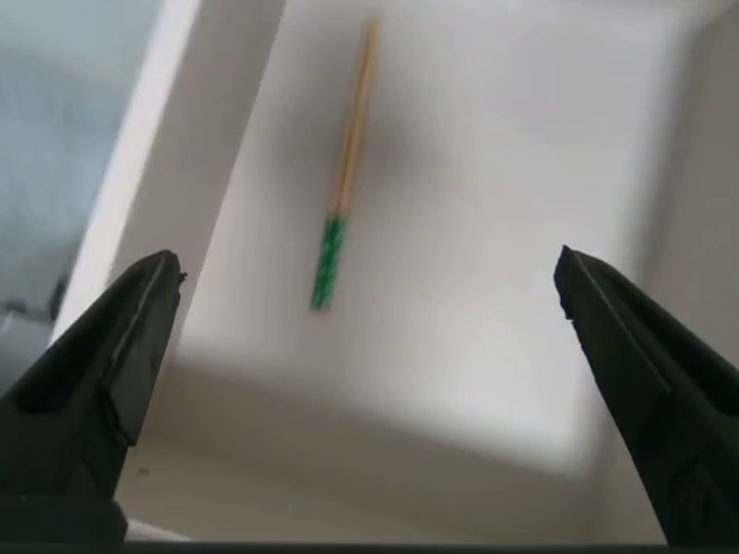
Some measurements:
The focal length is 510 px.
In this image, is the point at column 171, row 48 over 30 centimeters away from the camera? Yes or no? No.
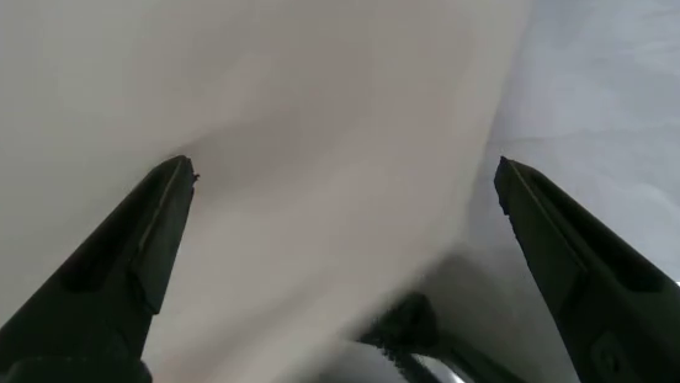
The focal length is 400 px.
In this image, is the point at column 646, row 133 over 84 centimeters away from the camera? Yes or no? No.
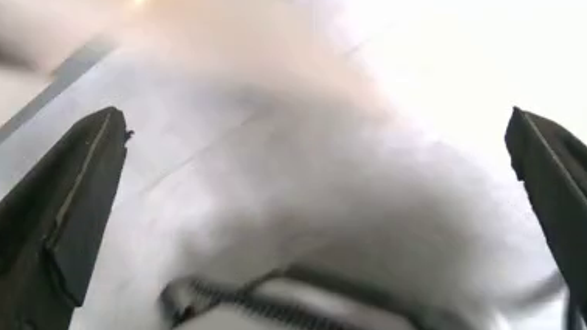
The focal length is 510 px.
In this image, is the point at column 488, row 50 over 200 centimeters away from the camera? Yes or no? No.
